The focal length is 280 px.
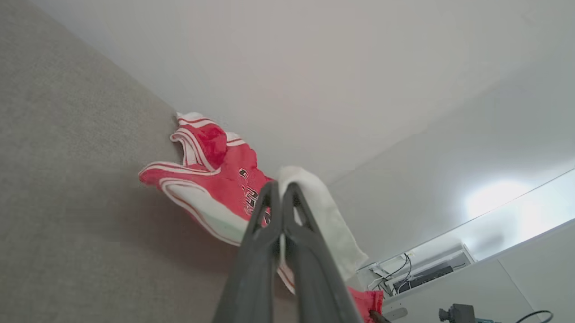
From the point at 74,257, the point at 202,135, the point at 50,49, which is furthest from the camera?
the point at 202,135

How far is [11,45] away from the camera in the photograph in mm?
222

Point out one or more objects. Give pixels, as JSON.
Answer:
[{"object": "dark box", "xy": [427, 277]}]

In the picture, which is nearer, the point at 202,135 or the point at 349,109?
the point at 202,135

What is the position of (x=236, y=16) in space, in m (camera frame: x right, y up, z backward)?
(-0.088, 0.250, -0.462)

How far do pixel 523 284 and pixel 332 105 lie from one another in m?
1.076

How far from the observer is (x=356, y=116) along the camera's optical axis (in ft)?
2.265

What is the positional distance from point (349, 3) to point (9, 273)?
555 millimetres

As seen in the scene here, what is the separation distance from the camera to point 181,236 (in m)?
0.266

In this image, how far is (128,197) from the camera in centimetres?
24.0

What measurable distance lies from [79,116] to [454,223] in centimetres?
144.3

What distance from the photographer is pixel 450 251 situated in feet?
5.766

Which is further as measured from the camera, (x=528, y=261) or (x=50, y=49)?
(x=528, y=261)

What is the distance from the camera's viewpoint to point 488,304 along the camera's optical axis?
1.097 m

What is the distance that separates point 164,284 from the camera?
0.226 m

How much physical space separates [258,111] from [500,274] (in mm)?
1187

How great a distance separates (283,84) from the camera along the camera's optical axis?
0.580 m

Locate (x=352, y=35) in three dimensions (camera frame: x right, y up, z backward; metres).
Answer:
(0.127, 0.248, -0.535)
